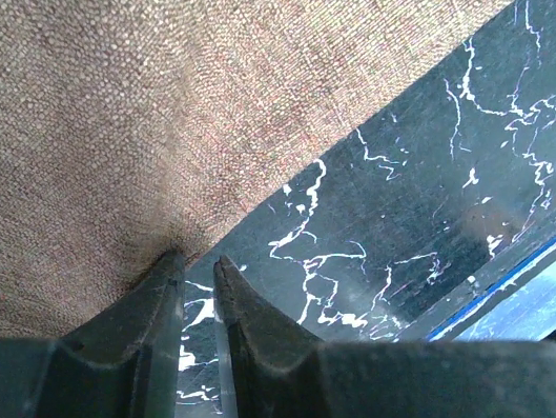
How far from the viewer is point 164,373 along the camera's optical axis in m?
0.086

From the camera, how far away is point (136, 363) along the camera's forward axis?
0.059 m

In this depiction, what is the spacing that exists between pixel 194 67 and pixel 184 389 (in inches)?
6.75

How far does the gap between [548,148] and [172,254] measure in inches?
8.45

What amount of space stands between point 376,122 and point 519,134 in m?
0.102

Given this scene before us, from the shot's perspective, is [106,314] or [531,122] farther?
[531,122]

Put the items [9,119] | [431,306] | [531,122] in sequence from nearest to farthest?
[9,119], [531,122], [431,306]

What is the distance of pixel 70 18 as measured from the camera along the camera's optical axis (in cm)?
7.6

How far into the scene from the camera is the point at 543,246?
0.392 metres

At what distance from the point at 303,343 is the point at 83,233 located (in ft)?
0.217

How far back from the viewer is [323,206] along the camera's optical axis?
17.6 centimetres

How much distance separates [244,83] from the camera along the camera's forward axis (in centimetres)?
11.0

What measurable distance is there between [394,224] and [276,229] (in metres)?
0.074

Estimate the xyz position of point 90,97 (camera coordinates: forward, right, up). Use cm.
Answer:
(8.8, -3.8, 2.3)

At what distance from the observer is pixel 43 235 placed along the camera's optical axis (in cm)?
10.5

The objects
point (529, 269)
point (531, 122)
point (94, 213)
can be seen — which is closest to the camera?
point (94, 213)

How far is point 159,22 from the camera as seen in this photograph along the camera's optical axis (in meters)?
0.085

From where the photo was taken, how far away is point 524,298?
0.493m

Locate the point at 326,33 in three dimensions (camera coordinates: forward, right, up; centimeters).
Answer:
(11.3, 1.1, 4.3)

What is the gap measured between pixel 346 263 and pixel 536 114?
0.351 feet

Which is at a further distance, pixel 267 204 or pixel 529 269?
pixel 529 269

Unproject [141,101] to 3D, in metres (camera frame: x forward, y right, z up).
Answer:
(0.095, -0.029, 0.023)

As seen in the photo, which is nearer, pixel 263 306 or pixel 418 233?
pixel 263 306
